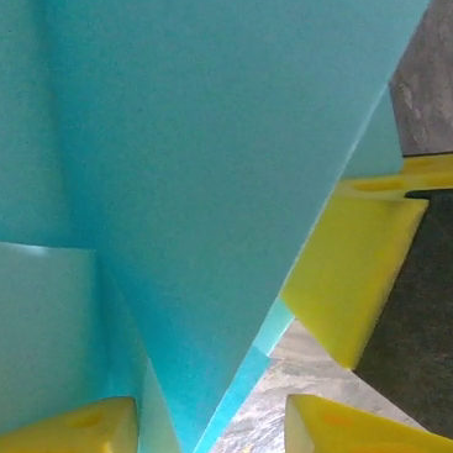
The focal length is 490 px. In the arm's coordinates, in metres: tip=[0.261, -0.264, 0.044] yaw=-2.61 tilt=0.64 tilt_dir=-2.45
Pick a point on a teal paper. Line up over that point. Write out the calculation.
Teal paper: at (145, 110)
Spot straight below the gripper: (208, 422)
Offset right in the image ≈ -0.009 m
Offset up in the image ≈ 0.059 m
Image right, in the arm's axes = (cos(yaw), sin(yaw)) = (cos(-2.61), sin(-2.61)) = (-0.862, -0.507)
Image up, in the arm's axes = (-sin(yaw), cos(yaw)) = (0.507, -0.862)
Move = offset right × image right + offset up × image up = -0.009 × (-0.862, -0.507) + 0.059 × (0.507, -0.862) = (0.038, -0.046) m
New position = tip + move = (0.261, -0.264) + (0.038, -0.046) = (0.299, -0.310) m
Length of the move = √(0.038² + (-0.046)²) = 0.060 m
Lined up before the move (within 0.02 m)? 0.060 ≥ 0.02, so no
